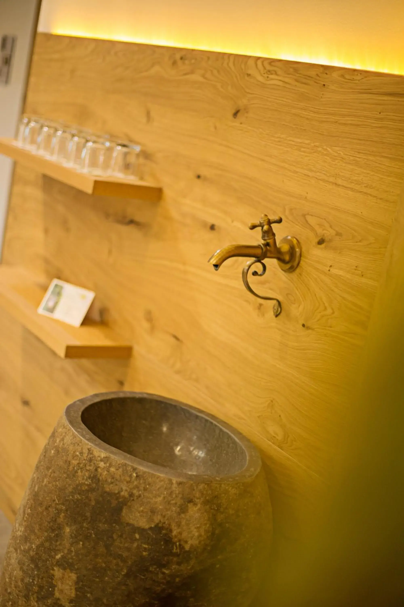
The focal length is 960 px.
The width across the small white card works out to 0.12 m.
The drinking glass seen at 97,155 sits 2.28 m from the camera.
In the real scene, the polished stone basin interior seen at 166,435 and the drinking glass seen at 97,155 are separated by 0.69 m, point to point.
Taking its longest dimension, the drinking glass seen at 97,155 measures about 0.09 m.
The actual length of the polished stone basin interior is close to 0.36 m.
